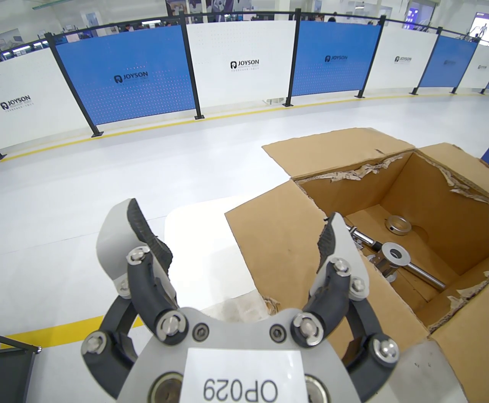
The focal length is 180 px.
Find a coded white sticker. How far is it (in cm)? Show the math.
Position in the image: (233, 381)
Edges: (183, 375), (304, 375)
Span in the image = 304 - 183 = 121 px
Actual span ≈ 4.4 cm
Distance = focal length * actual span / span in the image = 180 * 4.4 / 121 = 6.5 cm
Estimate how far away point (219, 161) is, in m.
1.818
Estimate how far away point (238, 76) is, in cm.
244.7
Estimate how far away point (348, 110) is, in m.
2.758
